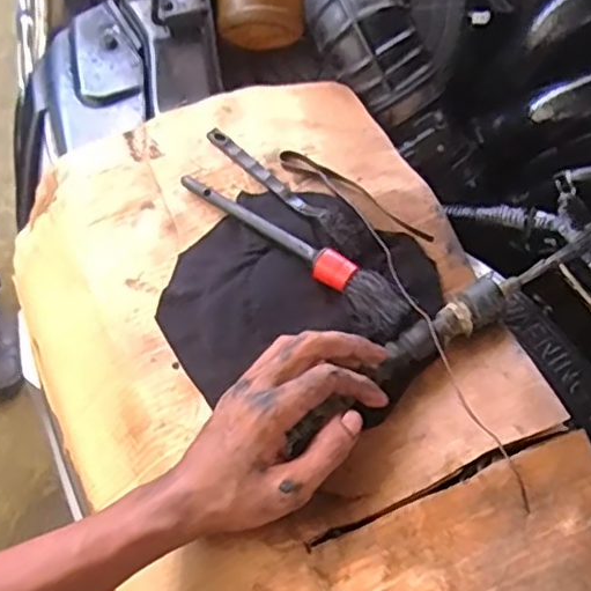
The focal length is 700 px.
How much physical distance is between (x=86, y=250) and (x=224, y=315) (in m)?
0.148

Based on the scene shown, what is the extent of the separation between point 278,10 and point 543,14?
27.6cm

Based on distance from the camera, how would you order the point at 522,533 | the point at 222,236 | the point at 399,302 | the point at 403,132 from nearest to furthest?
1. the point at 522,533
2. the point at 399,302
3. the point at 222,236
4. the point at 403,132

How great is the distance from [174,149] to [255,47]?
0.196 meters

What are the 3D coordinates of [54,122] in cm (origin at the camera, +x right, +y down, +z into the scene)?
(-21.9, -15.7, 66.4)

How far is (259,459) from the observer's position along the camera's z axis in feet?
1.375

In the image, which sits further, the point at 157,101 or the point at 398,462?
the point at 157,101

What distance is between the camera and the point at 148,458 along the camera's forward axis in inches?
20.20

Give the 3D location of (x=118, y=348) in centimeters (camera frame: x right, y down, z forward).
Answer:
(-13.8, 4.2, 54.8)

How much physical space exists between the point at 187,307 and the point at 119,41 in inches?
11.82

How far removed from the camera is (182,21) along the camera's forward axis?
0.668 metres

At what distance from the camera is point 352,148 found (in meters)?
0.615

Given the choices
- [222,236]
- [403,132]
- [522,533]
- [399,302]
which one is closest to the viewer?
[522,533]

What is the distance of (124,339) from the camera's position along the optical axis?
54.6cm

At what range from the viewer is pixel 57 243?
0.622 meters

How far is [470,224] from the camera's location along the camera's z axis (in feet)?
1.988

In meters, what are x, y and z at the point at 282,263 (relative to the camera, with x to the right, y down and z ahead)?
(-0.010, -0.024, 0.544)

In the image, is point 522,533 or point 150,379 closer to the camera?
point 522,533

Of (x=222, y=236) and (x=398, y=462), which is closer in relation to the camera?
(x=398, y=462)

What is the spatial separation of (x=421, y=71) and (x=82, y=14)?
1.103 feet

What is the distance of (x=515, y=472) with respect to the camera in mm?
442

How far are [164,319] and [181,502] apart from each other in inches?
6.36

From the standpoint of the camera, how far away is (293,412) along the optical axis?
428mm
